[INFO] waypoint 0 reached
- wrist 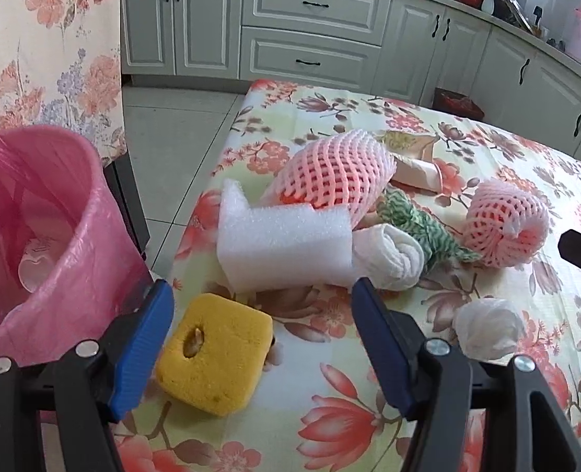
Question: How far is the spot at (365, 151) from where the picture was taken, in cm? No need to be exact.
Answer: 26 cm

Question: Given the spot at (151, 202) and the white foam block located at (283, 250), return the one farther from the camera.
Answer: the spot at (151, 202)

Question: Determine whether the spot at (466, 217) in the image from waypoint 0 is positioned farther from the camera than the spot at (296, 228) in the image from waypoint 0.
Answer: yep

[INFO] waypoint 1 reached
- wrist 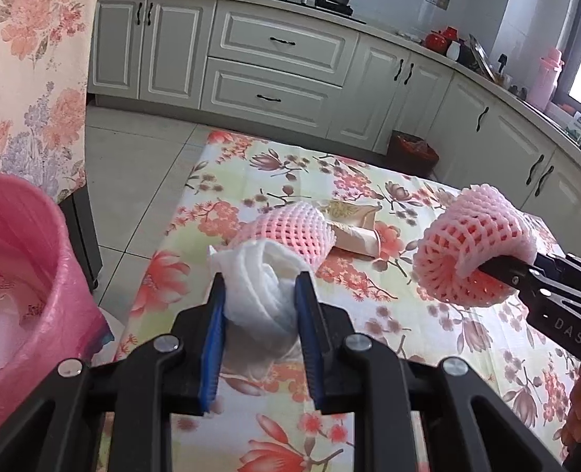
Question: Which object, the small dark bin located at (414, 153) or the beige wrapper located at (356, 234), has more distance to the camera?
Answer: the small dark bin

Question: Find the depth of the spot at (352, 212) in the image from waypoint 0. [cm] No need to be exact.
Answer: 23 cm

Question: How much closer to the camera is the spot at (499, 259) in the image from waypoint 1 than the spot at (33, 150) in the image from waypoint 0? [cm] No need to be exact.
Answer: 4 cm

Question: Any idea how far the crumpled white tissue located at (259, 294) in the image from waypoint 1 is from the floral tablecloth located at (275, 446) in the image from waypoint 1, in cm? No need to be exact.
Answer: 17 cm

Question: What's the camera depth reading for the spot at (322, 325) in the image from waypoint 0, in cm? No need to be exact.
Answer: 22 cm

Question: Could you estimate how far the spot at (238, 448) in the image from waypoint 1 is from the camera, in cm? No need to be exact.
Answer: 20 cm

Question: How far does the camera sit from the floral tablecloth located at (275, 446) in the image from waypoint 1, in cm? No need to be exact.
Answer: 21 cm

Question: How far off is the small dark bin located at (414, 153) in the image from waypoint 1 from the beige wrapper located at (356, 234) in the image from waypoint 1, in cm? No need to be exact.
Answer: 138 cm

